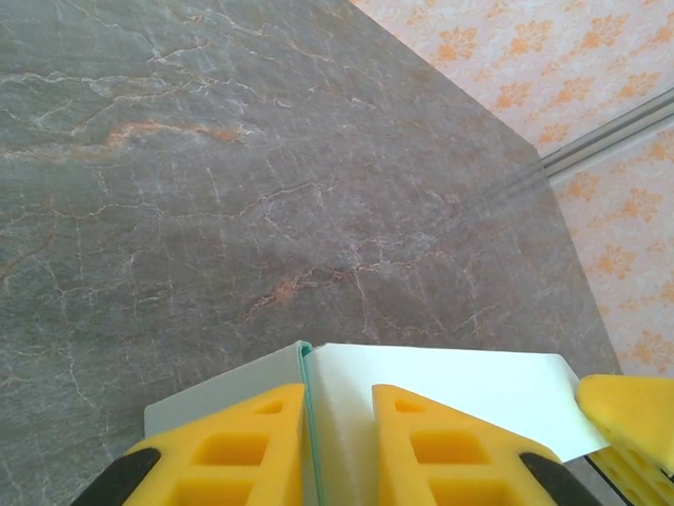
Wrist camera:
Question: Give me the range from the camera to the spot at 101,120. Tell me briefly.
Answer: Looks like 0.196 m.

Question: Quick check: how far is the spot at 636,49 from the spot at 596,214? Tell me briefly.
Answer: About 0.252 m.

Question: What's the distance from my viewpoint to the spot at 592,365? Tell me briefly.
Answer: 0.498 m, roughly.

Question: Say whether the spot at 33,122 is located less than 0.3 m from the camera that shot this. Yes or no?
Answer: yes

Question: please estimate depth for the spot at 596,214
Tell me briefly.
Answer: Somewhere near 0.684 m.

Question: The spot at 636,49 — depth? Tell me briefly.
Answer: About 0.542 m from the camera.

